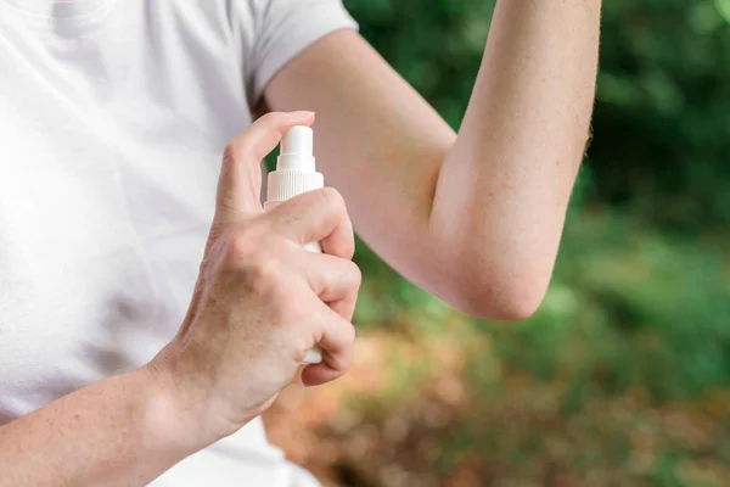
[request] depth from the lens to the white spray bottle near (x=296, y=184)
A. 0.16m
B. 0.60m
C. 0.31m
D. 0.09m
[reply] B. 0.60m
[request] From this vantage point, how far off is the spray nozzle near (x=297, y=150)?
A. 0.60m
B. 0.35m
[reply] A. 0.60m
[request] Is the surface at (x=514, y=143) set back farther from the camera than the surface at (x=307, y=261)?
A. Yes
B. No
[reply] A. Yes
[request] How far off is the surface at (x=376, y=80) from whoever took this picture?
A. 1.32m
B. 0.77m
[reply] B. 0.77m
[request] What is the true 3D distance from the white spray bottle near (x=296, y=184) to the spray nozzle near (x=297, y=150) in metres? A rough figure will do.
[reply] 0.02m.
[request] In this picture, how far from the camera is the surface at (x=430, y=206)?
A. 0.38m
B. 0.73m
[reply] B. 0.73m
